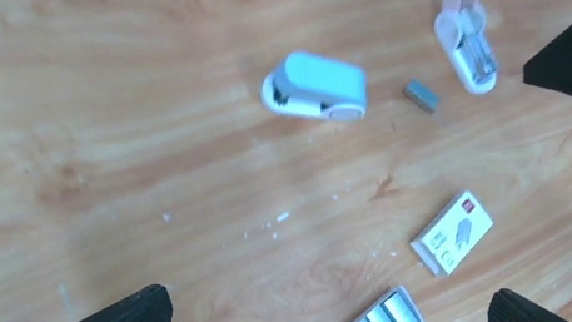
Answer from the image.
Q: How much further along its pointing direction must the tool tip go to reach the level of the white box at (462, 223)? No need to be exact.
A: 16 centimeters
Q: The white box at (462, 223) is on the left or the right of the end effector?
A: right
